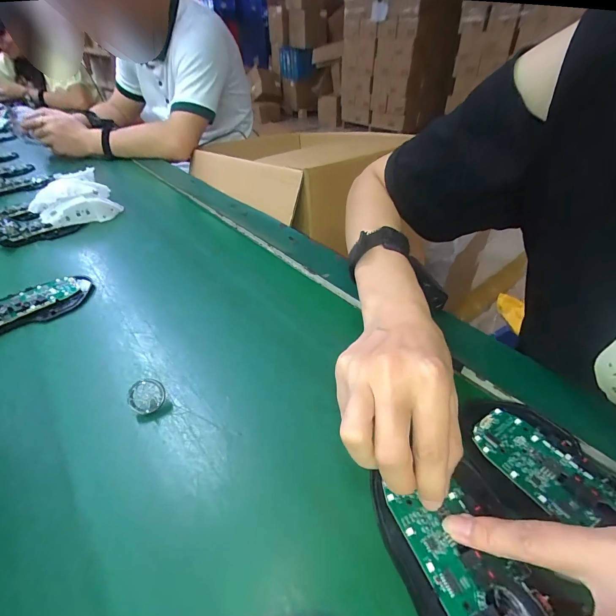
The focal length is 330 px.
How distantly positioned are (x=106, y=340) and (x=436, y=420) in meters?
0.35

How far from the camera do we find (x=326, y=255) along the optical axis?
40.9 cm

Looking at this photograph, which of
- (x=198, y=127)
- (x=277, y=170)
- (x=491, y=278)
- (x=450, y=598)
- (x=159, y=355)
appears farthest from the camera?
(x=491, y=278)

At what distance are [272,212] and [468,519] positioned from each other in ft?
1.73

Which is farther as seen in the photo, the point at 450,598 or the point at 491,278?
the point at 491,278

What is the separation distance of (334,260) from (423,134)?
15.6cm

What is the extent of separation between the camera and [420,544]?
179 millimetres

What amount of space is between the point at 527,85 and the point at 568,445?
24.0cm

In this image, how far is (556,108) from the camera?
0.21 metres

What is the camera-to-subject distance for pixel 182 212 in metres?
0.59

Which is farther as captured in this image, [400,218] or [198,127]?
[198,127]

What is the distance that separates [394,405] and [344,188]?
486 millimetres

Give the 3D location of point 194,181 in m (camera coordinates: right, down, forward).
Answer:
(-0.240, -0.268, 0.693)

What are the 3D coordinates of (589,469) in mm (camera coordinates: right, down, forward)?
(176, 101, 204)

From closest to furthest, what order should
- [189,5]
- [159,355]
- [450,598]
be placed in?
[450,598]
[159,355]
[189,5]

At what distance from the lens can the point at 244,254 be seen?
0.46 m

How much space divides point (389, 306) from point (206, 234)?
0.36 m

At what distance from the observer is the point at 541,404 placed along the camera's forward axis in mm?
265

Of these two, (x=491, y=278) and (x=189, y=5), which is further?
(x=491, y=278)

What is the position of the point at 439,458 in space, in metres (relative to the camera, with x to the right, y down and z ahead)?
(0.069, 0.079, 0.172)

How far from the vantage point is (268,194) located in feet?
1.86

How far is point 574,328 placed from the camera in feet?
1.02

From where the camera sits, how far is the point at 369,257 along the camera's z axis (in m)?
0.29
